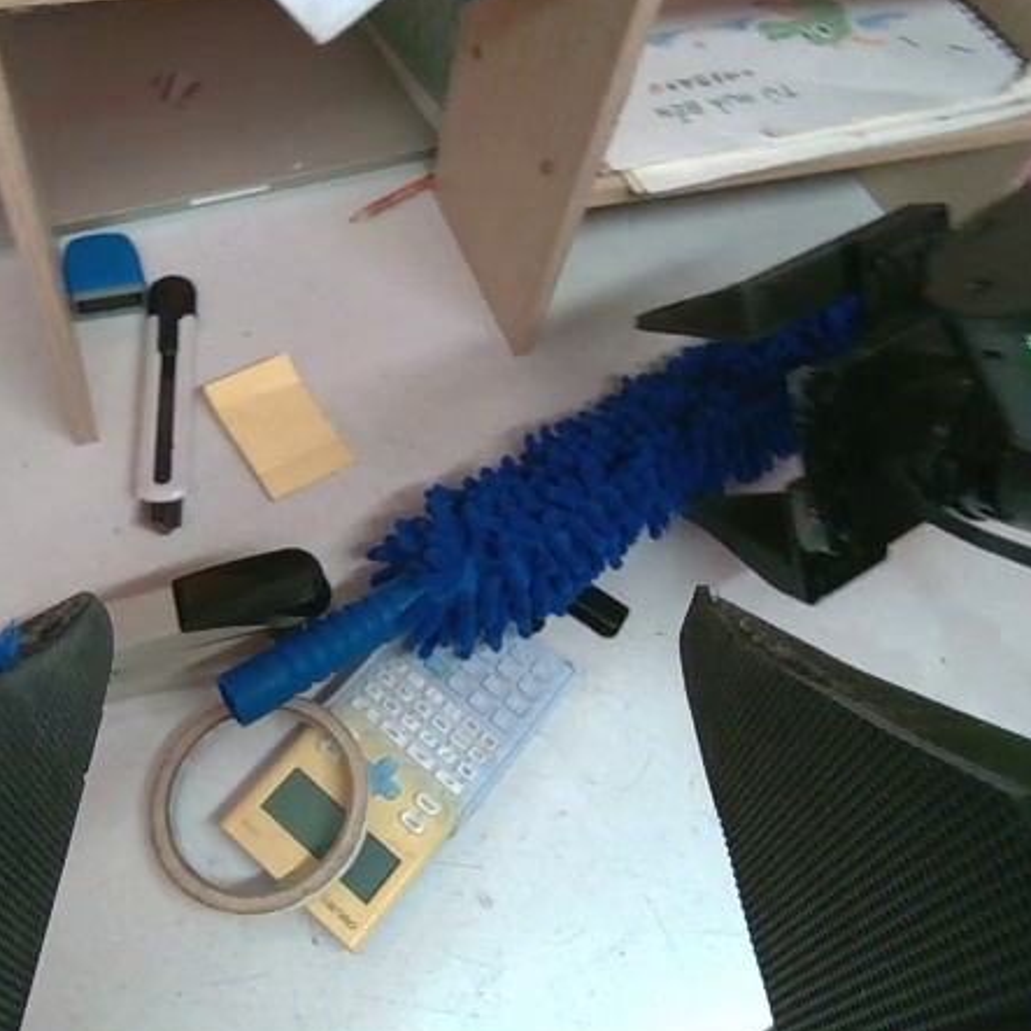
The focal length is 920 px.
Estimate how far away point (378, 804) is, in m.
0.390
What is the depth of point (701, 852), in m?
0.411
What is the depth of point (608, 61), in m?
0.382
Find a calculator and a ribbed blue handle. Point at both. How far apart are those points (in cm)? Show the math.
Calculator: at (438, 724), depth ≈ 40.9 cm
Ribbed blue handle: at (273, 678), depth ≈ 37.6 cm
Offset in the image plane ≈ 7.4 cm
Depth offset = 40.9 − 37.6 = 3.3 cm
Total distance = √(offset in the image plane² + depth offset²) = √(7.4² + 3.3²) = 8.1 cm
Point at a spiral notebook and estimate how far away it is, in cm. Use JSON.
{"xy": [785, 57], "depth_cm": 49.1}
